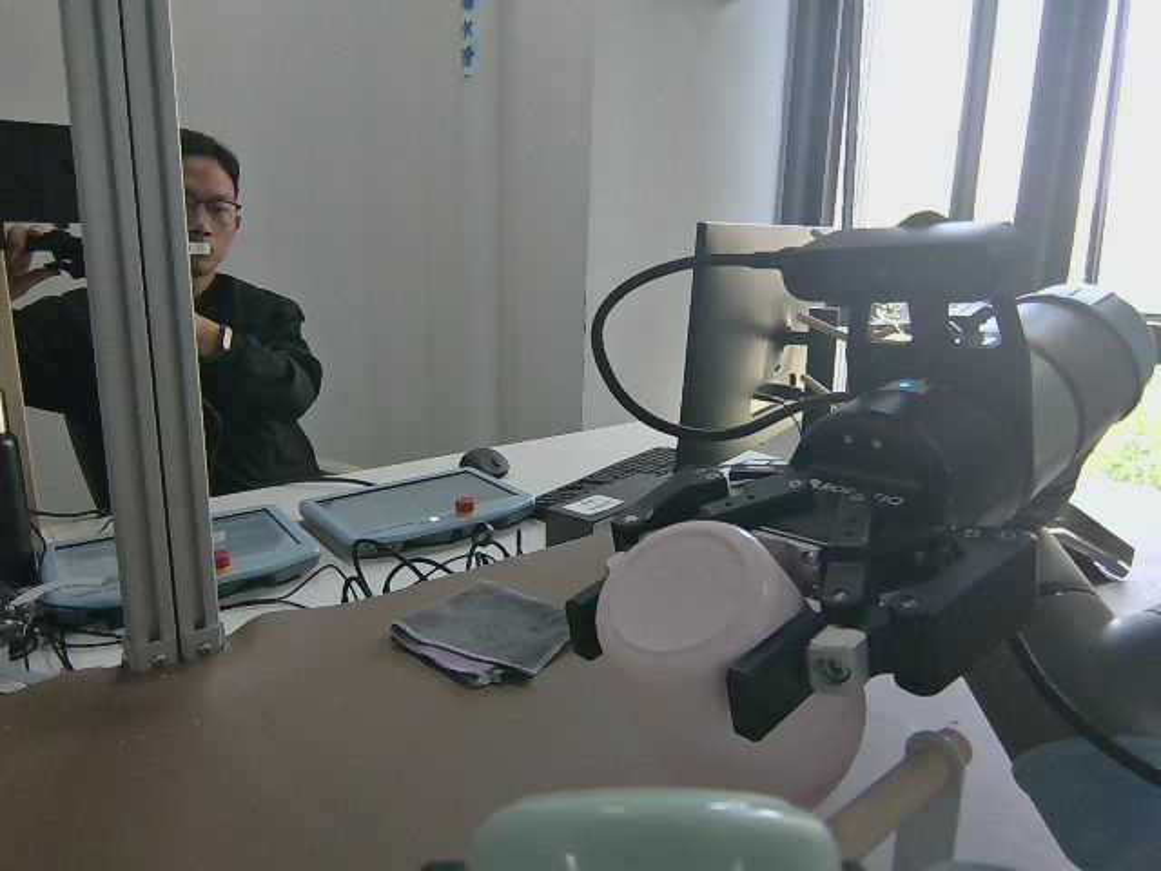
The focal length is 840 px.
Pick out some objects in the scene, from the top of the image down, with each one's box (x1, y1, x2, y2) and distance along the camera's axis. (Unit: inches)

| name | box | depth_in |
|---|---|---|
| aluminum profile post | [60, 0, 225, 671] | 22.4 |
| computer monitor | [0, 120, 80, 225] | 42.0 |
| computer monitor | [677, 221, 816, 468] | 46.1 |
| black bottle | [0, 394, 38, 601] | 39.4 |
| black keyboard | [532, 446, 677, 519] | 61.1 |
| black computer mouse | [459, 446, 510, 477] | 60.2 |
| gray cloth | [390, 581, 570, 686] | 27.5 |
| green cup | [468, 788, 842, 871] | 4.3 |

